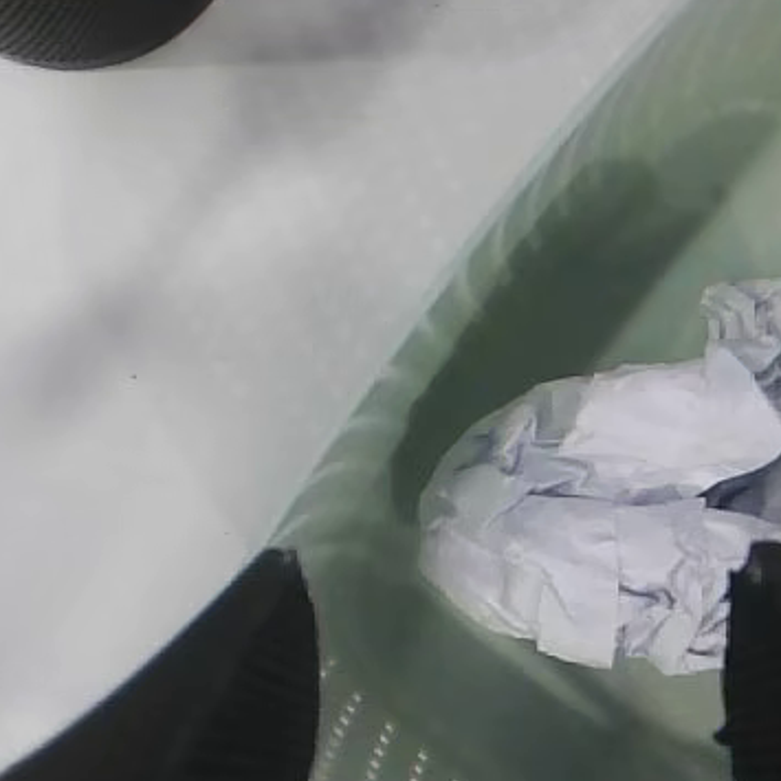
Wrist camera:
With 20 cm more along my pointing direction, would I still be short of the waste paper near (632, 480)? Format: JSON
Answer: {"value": false}
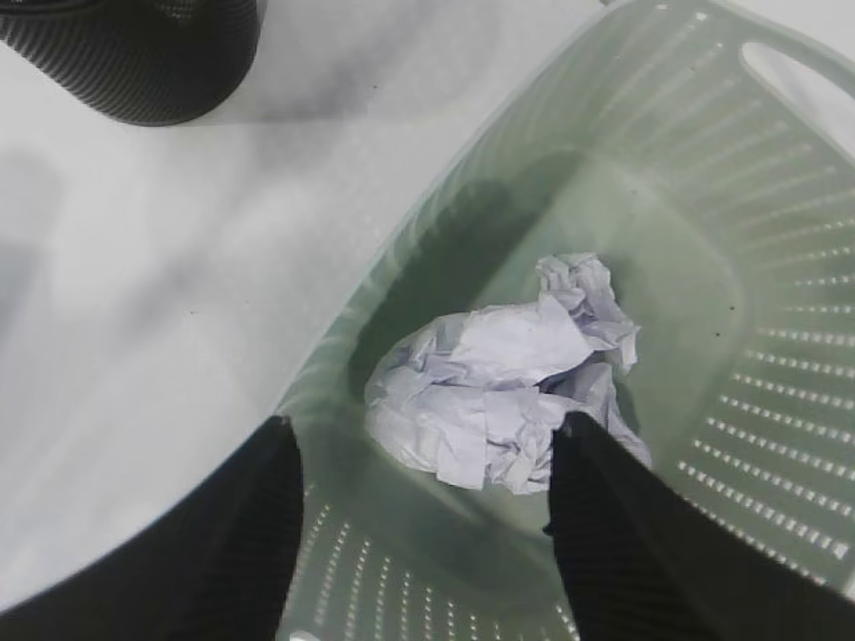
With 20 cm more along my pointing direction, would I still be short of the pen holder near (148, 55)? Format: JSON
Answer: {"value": false}
